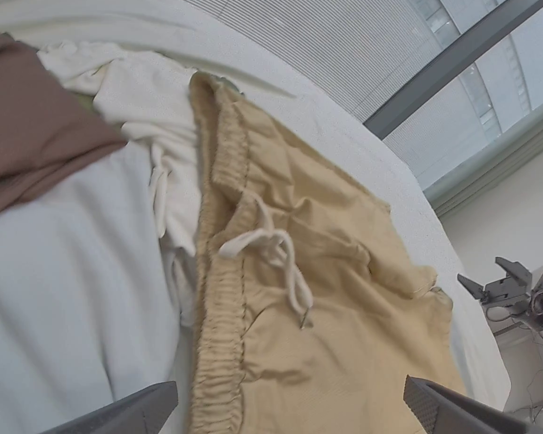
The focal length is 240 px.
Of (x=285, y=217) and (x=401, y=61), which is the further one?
(x=401, y=61)

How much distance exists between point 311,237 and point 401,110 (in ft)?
4.793

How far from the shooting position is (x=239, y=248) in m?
0.157

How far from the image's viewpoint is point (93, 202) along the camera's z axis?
0.134 metres

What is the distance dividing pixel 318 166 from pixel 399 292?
23.0 centimetres

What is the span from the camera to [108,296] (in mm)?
112

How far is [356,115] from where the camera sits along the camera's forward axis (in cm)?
144.5

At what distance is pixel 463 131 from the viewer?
139.7 cm

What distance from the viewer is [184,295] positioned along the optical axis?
0.151 metres

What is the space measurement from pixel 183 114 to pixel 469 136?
6.504 feet

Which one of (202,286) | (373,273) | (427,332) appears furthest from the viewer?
(427,332)

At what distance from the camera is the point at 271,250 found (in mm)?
185

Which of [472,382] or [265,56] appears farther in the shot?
[265,56]

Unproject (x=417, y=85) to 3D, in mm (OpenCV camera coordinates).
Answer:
(828, -800, 1226)

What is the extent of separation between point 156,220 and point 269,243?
0.262 feet

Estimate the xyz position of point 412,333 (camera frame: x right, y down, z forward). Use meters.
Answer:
(0.189, 0.151, 0.270)

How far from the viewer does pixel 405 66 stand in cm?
120.6

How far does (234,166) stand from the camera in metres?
0.183

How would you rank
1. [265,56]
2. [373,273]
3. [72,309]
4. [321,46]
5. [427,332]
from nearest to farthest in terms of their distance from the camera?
1. [72,309]
2. [373,273]
3. [427,332]
4. [265,56]
5. [321,46]

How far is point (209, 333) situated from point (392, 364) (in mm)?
240

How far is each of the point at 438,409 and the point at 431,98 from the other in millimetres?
1687

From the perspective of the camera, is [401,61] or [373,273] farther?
[401,61]

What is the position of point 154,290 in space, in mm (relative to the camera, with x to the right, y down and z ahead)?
(-69, 41, 131)
